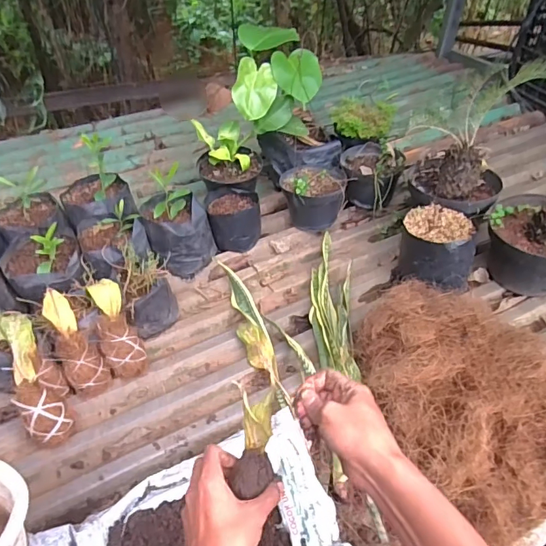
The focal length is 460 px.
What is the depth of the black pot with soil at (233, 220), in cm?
115.5
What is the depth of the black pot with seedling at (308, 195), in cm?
120.5
